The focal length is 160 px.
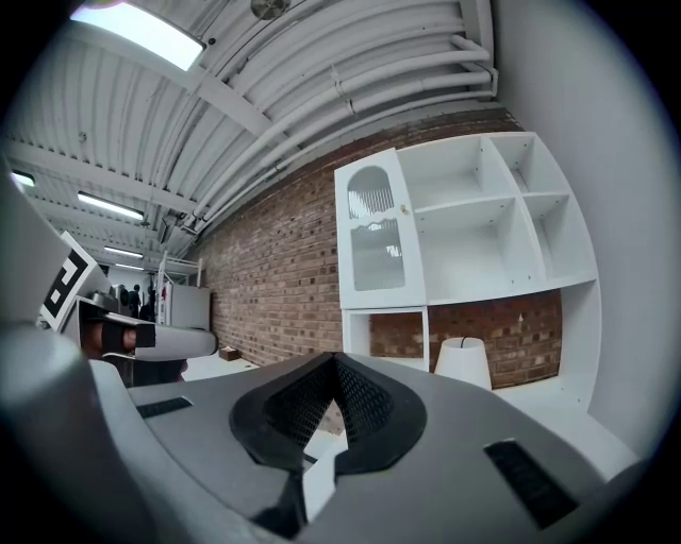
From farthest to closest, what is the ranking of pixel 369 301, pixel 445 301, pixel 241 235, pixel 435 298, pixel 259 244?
pixel 241 235 > pixel 259 244 > pixel 435 298 > pixel 369 301 > pixel 445 301

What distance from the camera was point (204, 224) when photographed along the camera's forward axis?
6.443 ft

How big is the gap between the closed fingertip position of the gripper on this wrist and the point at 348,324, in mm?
486

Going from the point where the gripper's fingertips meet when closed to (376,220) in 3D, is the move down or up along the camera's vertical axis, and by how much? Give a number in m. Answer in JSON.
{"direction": "up", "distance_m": 0.243}

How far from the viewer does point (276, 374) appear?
0.073 metres

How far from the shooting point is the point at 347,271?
1.932 ft

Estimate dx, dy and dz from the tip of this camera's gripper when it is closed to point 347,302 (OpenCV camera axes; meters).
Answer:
(0.035, 0.056, 0.464)

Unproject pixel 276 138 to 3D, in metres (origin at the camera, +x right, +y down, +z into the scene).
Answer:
(-0.568, -1.198, 1.133)

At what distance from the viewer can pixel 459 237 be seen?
616mm

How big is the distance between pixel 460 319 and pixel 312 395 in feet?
2.620

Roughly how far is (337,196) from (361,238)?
0.240 metres

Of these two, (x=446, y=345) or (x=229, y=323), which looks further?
(x=229, y=323)

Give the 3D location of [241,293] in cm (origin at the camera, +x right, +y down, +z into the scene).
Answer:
(-98.5, 21.6, 144.9)

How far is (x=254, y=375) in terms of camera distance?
0.069 meters

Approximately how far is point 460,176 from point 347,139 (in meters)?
0.946

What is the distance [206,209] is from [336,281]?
2371mm

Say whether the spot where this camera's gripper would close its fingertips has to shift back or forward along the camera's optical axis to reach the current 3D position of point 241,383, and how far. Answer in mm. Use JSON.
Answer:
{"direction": "back", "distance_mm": 49}

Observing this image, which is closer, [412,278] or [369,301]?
[412,278]

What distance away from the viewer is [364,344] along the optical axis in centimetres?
67.4

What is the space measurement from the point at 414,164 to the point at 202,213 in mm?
2709

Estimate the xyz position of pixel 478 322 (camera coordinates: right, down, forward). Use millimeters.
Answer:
(629, 228, 576)

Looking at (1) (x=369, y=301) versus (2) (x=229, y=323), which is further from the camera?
(2) (x=229, y=323)

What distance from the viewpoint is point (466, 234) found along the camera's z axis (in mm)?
602

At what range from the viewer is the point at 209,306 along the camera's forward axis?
1706mm

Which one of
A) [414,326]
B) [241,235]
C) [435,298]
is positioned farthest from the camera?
[241,235]

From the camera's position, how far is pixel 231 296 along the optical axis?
154.4cm

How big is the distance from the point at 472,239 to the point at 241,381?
0.851 m
